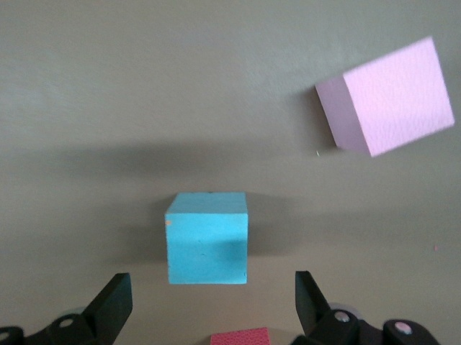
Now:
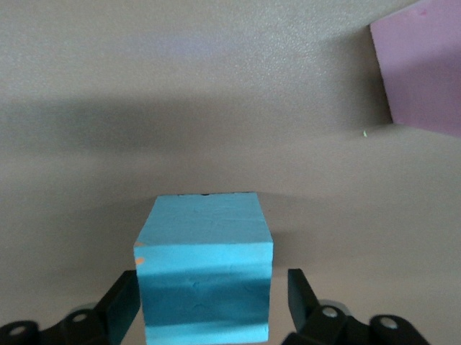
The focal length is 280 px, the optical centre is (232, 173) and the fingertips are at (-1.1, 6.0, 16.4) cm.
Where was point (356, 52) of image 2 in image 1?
[308, 101]
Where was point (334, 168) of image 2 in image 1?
[298, 176]
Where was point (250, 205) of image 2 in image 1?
[238, 198]
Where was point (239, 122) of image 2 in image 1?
[233, 146]
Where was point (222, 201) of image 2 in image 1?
[220, 196]
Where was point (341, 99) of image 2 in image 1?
[300, 131]
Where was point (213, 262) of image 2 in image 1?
[212, 226]
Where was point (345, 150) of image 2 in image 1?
[305, 164]
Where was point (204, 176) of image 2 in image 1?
[209, 182]
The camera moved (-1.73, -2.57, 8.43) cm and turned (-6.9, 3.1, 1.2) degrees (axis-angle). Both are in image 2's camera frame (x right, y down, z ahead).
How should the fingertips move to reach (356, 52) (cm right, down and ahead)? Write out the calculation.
Same point in image 1: (308, 101)
Lens distortion: small
Corrected for the turn = (308, 101) rotated by (6.9, -3.1, -1.2) degrees = (293, 63)
Shift in x = 293 - 356 = -63 px
Pixels from centre = 293 - 232 = 61 px
Depth = (focal length * move right - pixels from centre * move ahead) / shift = (280 * (-1.73) - 61 * 8.43) / (-63) = (-484.4 - 514.23) / (-63) = -998.63 / (-63) = 15.9 cm
Right of the camera ~ 7.1 cm
Down from the camera ~ -7.0 cm
From the fingertips = (right, down, depth) - fingertips = (7.1, -7.0, 15.9) - (-1.1, 6.0, 16.4) = (8.2, -13.0, -0.5) cm
Between the fingers? no
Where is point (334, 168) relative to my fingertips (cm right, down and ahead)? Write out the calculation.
Same point in image 1: (298, 176)
Lens distortion: small
Corrected for the turn = (298, 176) rotated by (6.9, -3.1, -1.2) degrees = (282, 141)
Shift in x = 282 - 334 = -52 px
Pixels from centre = 282 - 232 = 50 px
Depth = (focal length * move right - pixels from centre * move ahead) / shift = (280 * (-1.73) - 50 * 8.43) / (-52) = (-484.4 - 421.5) / (-52) = -905.9 / (-52) = 17.4 cm
Right of the camera = (x - centre x) * depth / focal length = (334 - 232) * 17.4 / 280 = 6.3 cm
Down from the camera = (y - centre y) * depth / focal length = (168 - 173) * 17.4 / 280 = -0.3 cm
From the fingertips = (right, down, depth) - fingertips = (6.3, -0.3, 17.4) - (-1.1, 6.0, 16.4) = (7.4, -6.3, 1.0) cm
Between the fingers? no
